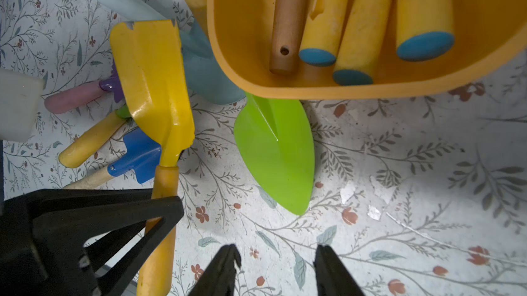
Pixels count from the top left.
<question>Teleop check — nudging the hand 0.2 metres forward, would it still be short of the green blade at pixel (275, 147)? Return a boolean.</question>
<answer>false</answer>
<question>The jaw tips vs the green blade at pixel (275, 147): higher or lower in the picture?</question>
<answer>lower</answer>
